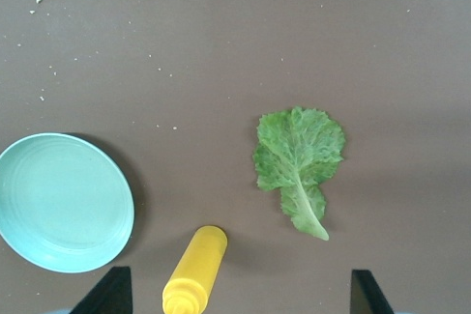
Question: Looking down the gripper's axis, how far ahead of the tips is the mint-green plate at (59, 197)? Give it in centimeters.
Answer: ~34.7 centimetres

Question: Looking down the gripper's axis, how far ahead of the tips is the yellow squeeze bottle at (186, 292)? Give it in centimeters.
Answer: ~19.5 centimetres

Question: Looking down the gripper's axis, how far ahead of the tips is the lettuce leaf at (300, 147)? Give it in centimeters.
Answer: ~30.5 centimetres

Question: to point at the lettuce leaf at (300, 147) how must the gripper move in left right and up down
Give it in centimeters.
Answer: right: 5.2 centimetres, up: 1.8 centimetres

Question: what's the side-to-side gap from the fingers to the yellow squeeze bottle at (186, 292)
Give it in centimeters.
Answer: left: 7.0 centimetres

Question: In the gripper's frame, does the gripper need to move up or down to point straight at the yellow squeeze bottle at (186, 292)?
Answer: down

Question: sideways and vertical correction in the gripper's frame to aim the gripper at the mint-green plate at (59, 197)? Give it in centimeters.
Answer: left: 27.6 centimetres, down: 5.8 centimetres

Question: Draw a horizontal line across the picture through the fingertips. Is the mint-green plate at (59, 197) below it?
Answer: no

